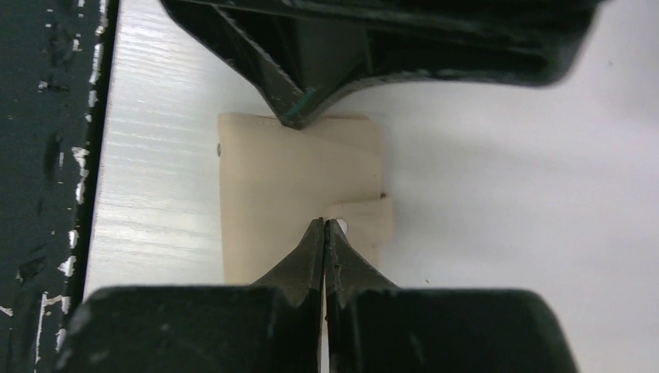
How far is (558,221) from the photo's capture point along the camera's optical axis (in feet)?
0.700

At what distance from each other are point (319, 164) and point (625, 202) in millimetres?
217

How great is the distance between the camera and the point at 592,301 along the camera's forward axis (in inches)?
8.88

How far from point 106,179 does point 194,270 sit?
56 millimetres

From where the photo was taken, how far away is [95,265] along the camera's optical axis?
5.89 inches

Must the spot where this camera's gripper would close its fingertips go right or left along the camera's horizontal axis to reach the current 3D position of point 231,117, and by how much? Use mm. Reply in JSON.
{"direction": "left", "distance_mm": 43}

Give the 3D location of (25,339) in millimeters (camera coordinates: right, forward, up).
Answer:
(-131, 144, -65)

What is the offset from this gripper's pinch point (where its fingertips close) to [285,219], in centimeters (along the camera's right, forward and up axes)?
(-1.9, 1.1, 0.2)

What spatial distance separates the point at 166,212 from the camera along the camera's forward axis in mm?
155

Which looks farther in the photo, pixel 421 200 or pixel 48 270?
pixel 421 200

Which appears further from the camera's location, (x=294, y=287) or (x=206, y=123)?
(x=206, y=123)

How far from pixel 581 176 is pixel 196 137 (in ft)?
0.767

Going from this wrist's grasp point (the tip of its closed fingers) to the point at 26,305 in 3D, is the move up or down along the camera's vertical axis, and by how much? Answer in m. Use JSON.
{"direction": "down", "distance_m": 0.034}

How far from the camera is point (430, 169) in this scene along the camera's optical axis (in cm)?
18.8

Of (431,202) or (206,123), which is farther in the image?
(431,202)

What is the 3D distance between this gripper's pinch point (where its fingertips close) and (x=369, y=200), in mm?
32

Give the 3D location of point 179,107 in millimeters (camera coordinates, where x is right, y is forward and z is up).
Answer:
(-68, 154, 37)

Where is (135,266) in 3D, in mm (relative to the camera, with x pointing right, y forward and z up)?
(-89, 154, -36)

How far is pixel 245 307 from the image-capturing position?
33mm

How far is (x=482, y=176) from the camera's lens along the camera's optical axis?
0.196 meters

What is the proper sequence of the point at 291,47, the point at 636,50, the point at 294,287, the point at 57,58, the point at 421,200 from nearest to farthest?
1. the point at 294,287
2. the point at 291,47
3. the point at 57,58
4. the point at 421,200
5. the point at 636,50

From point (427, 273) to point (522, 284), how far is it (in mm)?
68

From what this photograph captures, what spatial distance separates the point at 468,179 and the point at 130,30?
0.186m

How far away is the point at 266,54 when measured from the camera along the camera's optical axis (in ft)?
0.334

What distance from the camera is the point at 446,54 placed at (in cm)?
6.3

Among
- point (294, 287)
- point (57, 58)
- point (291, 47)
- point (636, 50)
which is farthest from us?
point (636, 50)

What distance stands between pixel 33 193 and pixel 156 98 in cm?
6.5
